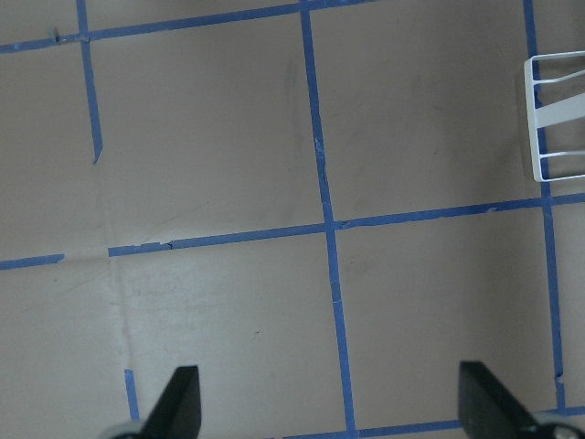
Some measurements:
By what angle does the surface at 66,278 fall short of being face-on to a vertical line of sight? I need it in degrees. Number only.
0

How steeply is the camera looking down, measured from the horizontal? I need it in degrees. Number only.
86

